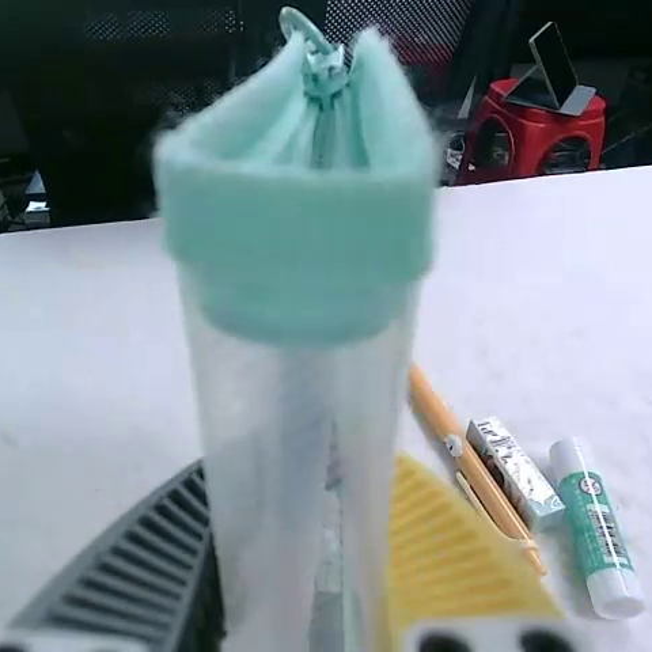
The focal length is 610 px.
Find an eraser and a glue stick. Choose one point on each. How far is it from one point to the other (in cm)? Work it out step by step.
Eraser: pixel (516, 472), depth ≈ 28.9 cm
Glue stick: pixel (595, 524), depth ≈ 26.4 cm
Gap in the image plane ≈ 3.0 cm
Depth gap = 28.9 − 26.4 = 2.5 cm
Total distance = √(gap in the image plane² + depth gap²) = √(3.0² + 2.5²) = 3.9 cm
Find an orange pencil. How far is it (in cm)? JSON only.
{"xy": [466, 462], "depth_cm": 29.9}
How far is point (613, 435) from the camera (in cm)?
32.5
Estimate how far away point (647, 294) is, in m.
0.423
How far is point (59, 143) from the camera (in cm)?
58.3
